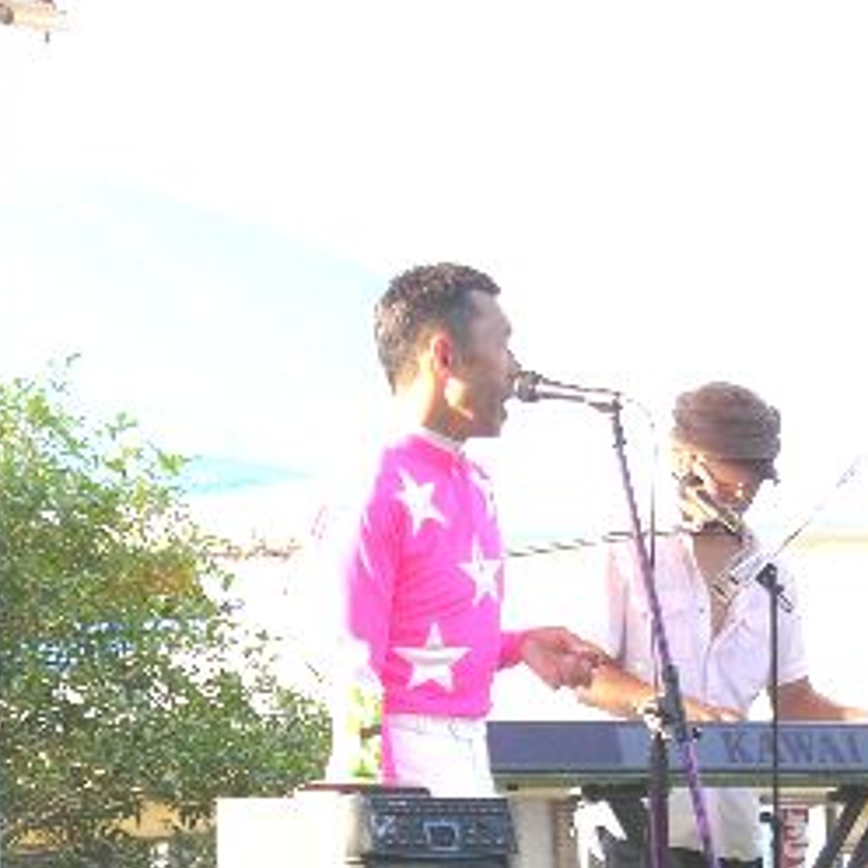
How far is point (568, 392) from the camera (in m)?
7.53
